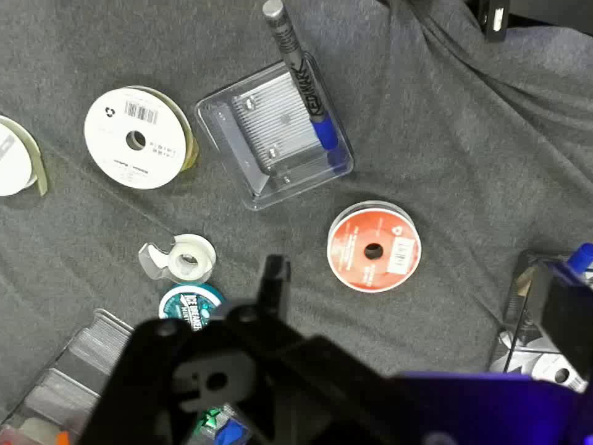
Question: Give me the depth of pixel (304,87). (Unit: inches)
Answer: 13.7

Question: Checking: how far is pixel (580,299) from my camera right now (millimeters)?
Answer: 126

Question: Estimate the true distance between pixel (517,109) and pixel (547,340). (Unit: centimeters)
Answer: 27.1

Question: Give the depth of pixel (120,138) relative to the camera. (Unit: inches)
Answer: 18.3

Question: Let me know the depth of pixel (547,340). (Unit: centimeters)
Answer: 50.9

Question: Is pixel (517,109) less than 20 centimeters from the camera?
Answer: no

